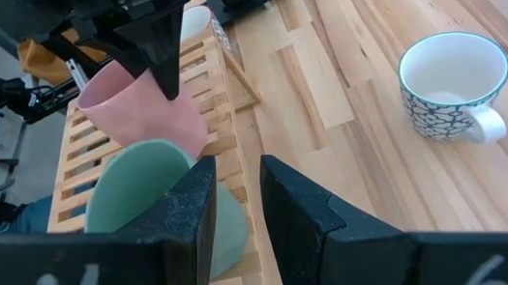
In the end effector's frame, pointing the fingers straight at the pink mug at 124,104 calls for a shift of 7.6 centimeters to the left and 2.2 centimeters down.
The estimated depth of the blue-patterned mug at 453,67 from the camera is 32.5 centimeters.
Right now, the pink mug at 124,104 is 15.0 centimeters from the gripper tips.
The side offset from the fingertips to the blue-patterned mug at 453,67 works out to 24.3 centimeters to the right.
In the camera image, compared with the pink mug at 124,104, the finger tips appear lower.
